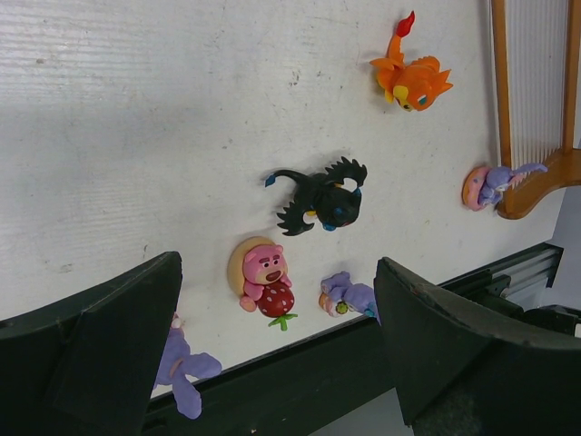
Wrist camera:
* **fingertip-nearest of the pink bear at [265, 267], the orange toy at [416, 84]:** The pink bear.
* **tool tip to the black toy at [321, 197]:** 6.3 inches.
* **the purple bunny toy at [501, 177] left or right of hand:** Right.
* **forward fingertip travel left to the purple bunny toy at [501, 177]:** 9.8 inches.
